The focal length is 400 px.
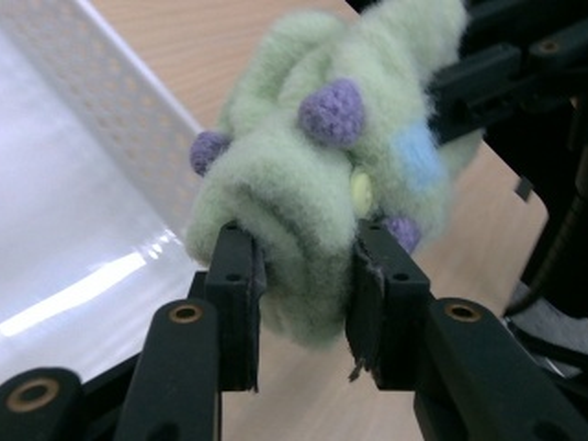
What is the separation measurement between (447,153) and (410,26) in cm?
4.5

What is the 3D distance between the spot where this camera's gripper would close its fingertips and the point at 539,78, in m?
0.088

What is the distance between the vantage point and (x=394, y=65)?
0.346 feet

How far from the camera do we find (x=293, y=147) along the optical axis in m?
0.087

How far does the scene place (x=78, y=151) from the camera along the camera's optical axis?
0.255 meters

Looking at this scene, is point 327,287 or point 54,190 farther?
point 54,190

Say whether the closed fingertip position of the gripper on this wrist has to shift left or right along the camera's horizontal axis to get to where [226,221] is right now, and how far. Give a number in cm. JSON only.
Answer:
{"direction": "left", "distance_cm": 1.9}

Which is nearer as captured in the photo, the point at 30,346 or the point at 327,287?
the point at 327,287

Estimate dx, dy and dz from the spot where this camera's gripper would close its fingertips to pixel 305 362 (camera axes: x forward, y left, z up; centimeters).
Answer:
(14.5, -0.4, -8.6)

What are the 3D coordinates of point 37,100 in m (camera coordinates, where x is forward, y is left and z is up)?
(0.258, 0.175, 0.082)

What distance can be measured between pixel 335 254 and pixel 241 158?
0.096ft

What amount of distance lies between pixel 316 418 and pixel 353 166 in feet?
0.647

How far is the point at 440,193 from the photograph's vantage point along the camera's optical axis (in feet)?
0.369

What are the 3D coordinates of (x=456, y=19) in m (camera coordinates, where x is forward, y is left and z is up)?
(0.131, -0.052, 0.065)

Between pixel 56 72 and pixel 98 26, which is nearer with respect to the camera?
pixel 98 26

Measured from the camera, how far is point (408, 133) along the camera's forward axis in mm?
108

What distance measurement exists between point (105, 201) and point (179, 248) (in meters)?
0.056

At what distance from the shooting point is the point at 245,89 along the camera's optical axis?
0.113 metres

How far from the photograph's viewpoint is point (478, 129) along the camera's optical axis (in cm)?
13.8

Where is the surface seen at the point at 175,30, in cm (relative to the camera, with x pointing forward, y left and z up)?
(36.9, 11.3, 18.1)

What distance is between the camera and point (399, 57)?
107mm

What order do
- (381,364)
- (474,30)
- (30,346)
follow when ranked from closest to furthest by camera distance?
(381,364), (474,30), (30,346)

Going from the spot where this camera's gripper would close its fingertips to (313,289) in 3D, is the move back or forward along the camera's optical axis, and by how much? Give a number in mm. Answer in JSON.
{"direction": "back", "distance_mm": 22}

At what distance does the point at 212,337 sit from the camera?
0.061 meters

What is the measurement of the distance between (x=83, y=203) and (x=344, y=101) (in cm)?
20.9

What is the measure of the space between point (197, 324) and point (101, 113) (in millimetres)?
225

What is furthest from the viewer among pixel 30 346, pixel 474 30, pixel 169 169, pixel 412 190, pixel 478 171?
pixel 478 171
